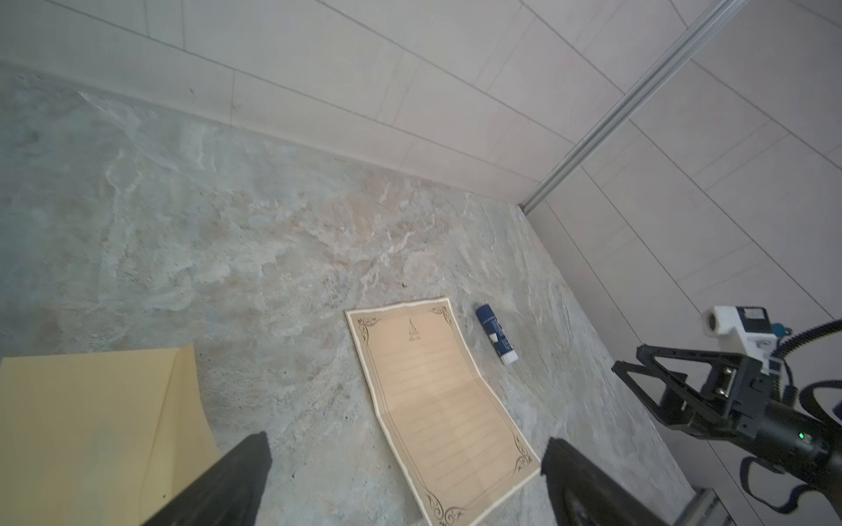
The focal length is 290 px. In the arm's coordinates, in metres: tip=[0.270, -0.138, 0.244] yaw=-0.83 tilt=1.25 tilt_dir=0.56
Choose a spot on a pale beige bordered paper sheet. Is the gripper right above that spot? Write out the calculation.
Pale beige bordered paper sheet: pixel (466, 455)
Going straight down, the gripper lands at: (272, 525)
Gap right in the image ≈ 0.207 m
Gap up in the image ≈ 0.068 m
Image right, in the arm's axes = (cos(yaw), sin(yaw)) = (cos(-0.83), sin(-0.83)) = (0.675, -0.738)
Image up, in the arm's axes = (-sin(yaw), cos(yaw)) = (0.738, 0.675)
Move = gap right × image right + gap up × image up = 0.207 × (0.675, -0.738) + 0.068 × (0.738, 0.675) = (0.190, -0.107) m
New position = tip + move = (0.270, -0.138) + (0.190, -0.107) = (0.460, -0.245) m
Distance to move = √(0.190² + (-0.107)²) = 0.218 m
Lined up (within 0.02 m)? 0.218 ≥ 0.02, so no
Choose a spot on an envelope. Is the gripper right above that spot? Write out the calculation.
Envelope: pixel (106, 439)
Going straight down, the gripper lands at: (272, 525)
Gap right in the image ≈ -0.136 m
Gap up in the image ≈ 0.045 m
Image right, in the arm's axes = (cos(yaw), sin(yaw)) = (cos(-0.83), sin(-0.83)) = (0.675, -0.738)
Image up, in the arm's axes = (-sin(yaw), cos(yaw)) = (0.738, 0.675)
Move = gap right × image right + gap up × image up = -0.136 × (0.675, -0.738) + 0.045 × (0.738, 0.675) = (-0.059, 0.131) m
New position = tip + move = (0.270, -0.138) + (-0.059, 0.131) = (0.211, -0.007) m
Distance to move = √((-0.059)² + 0.131²) = 0.144 m
Lined up (within 0.02 m)? 0.144 ≥ 0.02, so no
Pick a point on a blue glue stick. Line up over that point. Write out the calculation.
Blue glue stick: pixel (487, 316)
Going straight down, the gripper lands at: (272, 525)
Gap right in the image ≈ 0.267 m
Gap up in the image ≈ 0.265 m
Image right, in the arm's axes = (cos(yaw), sin(yaw)) = (cos(-0.83), sin(-0.83)) = (0.675, -0.738)
Image up, in the arm's axes = (-sin(yaw), cos(yaw)) = (0.738, 0.675)
Move = gap right × image right + gap up × image up = 0.267 × (0.675, -0.738) + 0.265 × (0.738, 0.675) = (0.376, -0.018) m
New position = tip + move = (0.270, -0.138) + (0.376, -0.018) = (0.646, -0.156) m
Distance to move = √(0.376² + (-0.018)²) = 0.376 m
Lined up before the move (within 0.02 m)? 0.376 ≥ 0.02, so no
